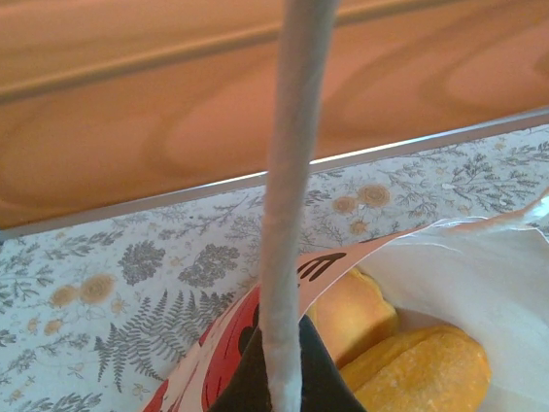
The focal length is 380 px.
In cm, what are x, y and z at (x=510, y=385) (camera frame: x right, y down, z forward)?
(15.4, 11.7, 24.5)

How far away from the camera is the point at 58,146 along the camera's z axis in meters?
0.483

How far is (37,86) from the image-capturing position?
424 millimetres

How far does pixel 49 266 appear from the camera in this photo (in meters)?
0.483

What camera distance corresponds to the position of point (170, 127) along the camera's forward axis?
49.2 cm

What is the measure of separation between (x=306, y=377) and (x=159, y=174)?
0.515 metres

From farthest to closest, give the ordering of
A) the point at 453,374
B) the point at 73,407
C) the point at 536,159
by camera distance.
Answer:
1. the point at 536,159
2. the point at 73,407
3. the point at 453,374

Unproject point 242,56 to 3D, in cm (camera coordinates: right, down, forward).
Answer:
(-3.7, -17.4, 44.0)

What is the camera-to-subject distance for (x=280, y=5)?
405 millimetres

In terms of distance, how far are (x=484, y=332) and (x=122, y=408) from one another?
0.321m

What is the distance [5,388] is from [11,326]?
2.80 inches

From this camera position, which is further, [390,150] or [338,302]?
[390,150]

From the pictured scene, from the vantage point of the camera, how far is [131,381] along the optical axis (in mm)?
374

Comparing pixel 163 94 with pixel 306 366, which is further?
pixel 163 94

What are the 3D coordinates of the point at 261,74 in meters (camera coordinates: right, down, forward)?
(-0.015, -0.161, 0.460)

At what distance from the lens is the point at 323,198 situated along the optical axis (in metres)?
0.494

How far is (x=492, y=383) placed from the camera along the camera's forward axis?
9.90 inches

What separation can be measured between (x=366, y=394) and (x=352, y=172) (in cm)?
33.7

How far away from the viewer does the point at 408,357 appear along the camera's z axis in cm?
23.1

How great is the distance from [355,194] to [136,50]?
31.0 centimetres

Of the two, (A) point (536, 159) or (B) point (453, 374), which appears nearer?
(B) point (453, 374)

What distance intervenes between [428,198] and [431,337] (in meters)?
0.266

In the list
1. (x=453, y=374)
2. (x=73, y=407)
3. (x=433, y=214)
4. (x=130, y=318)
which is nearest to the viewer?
(x=453, y=374)
